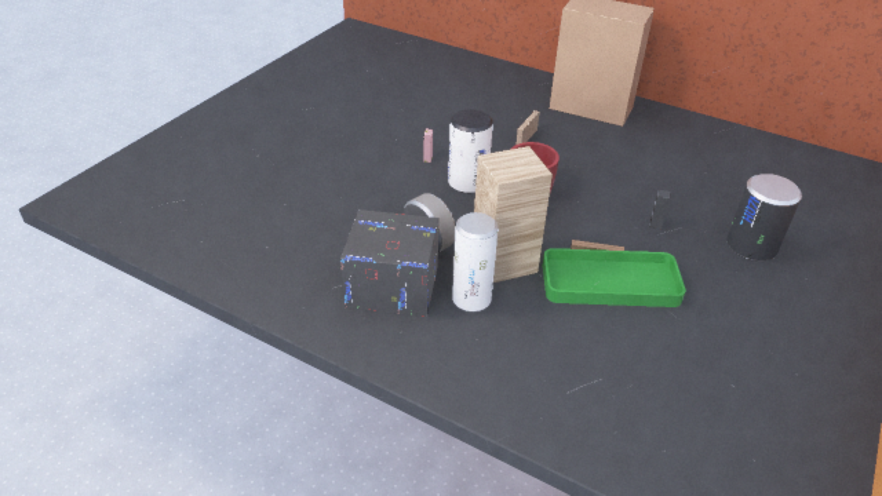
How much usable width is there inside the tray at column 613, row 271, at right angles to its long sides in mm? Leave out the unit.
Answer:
83
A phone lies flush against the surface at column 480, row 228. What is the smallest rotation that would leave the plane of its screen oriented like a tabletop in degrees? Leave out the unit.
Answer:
2
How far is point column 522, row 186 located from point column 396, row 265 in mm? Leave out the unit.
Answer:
190
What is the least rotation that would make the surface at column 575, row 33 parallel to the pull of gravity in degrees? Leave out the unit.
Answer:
0
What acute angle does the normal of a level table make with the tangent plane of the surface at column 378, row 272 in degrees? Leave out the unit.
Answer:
0
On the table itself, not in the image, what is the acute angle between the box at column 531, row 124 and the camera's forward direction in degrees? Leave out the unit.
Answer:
28
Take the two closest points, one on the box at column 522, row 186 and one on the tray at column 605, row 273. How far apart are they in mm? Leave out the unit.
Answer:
8
